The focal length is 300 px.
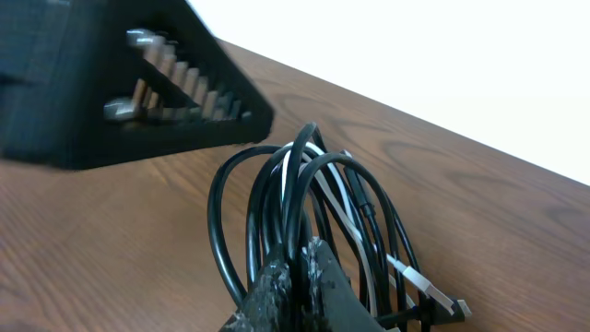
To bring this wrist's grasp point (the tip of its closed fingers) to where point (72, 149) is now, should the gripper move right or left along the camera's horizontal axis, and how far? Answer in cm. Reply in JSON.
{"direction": "left", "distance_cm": 5.7}

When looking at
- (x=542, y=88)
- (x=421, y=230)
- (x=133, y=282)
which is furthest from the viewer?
(x=542, y=88)

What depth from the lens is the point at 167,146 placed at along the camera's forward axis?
99 millimetres

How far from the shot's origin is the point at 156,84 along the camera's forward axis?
0.310ft

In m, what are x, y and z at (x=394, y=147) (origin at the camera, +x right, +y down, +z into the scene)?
(0.162, -0.028, 0.477)

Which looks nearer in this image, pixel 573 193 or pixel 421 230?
pixel 421 230

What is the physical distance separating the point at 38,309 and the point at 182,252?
0.464 ft

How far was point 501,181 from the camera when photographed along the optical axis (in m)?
0.45

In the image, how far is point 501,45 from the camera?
40.4cm

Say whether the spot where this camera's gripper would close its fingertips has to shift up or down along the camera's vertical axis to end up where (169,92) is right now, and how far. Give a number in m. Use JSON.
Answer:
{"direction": "up", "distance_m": 0.059}

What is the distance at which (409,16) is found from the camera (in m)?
0.44

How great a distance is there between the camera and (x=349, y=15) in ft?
1.59

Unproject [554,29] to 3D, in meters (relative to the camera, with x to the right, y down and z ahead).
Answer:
(0.324, -0.166, 0.366)

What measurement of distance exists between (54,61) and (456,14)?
0.48 m

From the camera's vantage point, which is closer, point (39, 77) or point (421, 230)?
point (39, 77)

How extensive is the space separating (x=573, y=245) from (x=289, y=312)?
487mm

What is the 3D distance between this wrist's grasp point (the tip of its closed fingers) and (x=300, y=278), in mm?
17

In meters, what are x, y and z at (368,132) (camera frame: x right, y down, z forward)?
(0.126, -0.054, 0.496)

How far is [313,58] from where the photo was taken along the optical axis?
1.871 ft

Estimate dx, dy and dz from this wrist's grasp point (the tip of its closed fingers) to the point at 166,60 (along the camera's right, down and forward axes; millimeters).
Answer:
(-40, -68, 0)

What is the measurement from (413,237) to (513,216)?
15.6 centimetres

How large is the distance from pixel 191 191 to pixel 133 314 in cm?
15.4

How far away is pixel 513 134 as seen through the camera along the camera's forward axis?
0.47m

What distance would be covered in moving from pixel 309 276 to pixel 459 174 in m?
0.45

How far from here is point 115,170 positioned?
410 millimetres

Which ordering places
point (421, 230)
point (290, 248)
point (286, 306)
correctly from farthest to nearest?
point (421, 230) > point (290, 248) > point (286, 306)
